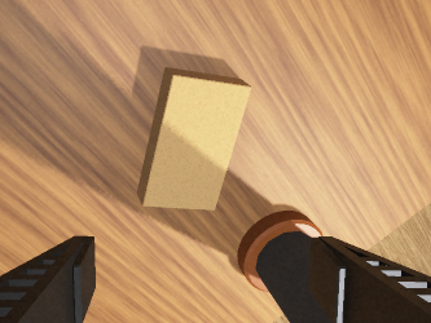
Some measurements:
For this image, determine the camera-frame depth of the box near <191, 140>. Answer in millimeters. 396 mm.
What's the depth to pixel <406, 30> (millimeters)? 454 mm.
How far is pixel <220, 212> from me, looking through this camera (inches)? 18.6 in.
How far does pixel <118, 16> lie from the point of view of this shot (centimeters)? 35.5 cm.
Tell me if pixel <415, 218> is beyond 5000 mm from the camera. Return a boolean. False
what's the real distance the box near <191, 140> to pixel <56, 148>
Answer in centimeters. 11.2 cm.
